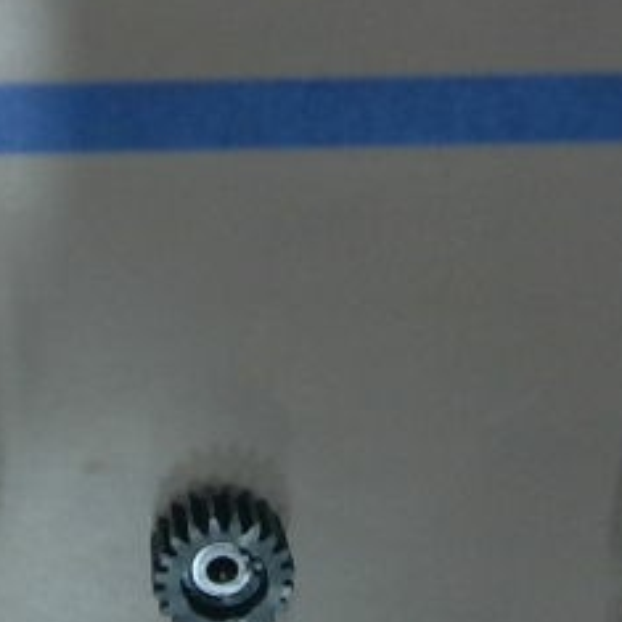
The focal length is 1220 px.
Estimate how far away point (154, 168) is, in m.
0.182
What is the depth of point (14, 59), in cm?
17.6
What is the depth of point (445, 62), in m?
0.178
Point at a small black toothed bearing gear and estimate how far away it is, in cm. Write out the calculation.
Location: (221, 546)
Edge pixels: (154, 563), (292, 563)
Size in the image = 292 - 154 = 138 px
Physical size ≈ 2.2 cm
Depth = focal length * physical size / size in the image = 1220 * 2.2 / 138 = 19.4 cm
